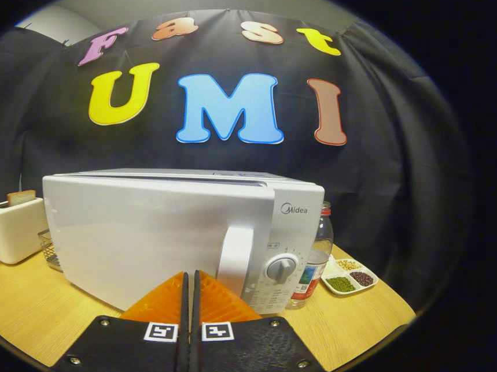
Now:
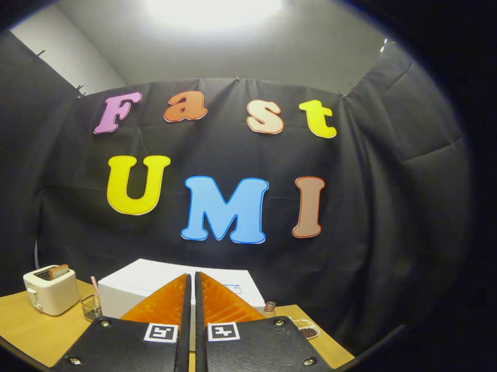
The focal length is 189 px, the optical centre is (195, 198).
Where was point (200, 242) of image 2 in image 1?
[201, 145]
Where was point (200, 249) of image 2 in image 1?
[202, 153]
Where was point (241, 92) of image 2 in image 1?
[233, 17]
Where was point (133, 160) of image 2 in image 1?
[118, 73]
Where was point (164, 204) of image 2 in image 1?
[154, 107]
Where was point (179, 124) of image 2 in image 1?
[168, 40]
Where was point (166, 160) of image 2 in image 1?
[155, 65]
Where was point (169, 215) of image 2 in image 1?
[161, 119]
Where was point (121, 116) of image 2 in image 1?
[107, 45]
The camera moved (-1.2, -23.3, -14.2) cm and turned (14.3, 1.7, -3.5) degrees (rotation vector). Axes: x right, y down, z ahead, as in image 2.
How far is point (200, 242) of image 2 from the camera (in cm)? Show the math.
Same point in image 1: (201, 145)
Lens distortion: too large to triangulate
Depth ~ 71.8 cm
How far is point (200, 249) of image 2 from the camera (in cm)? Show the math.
Same point in image 1: (202, 153)
Lens distortion: too large to triangulate
Depth ~ 71.4 cm
